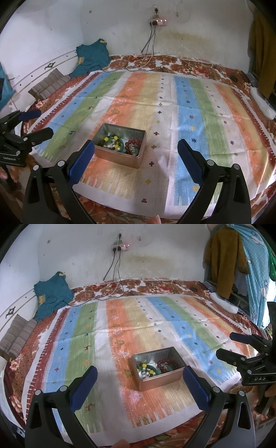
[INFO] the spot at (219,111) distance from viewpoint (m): 0.422
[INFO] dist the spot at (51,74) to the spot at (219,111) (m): 1.296
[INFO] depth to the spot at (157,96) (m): 0.526
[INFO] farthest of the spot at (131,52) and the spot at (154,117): spot at (131,52)
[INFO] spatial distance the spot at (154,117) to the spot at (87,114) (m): 0.298
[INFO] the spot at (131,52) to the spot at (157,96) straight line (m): 0.814
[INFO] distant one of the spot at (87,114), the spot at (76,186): spot at (87,114)
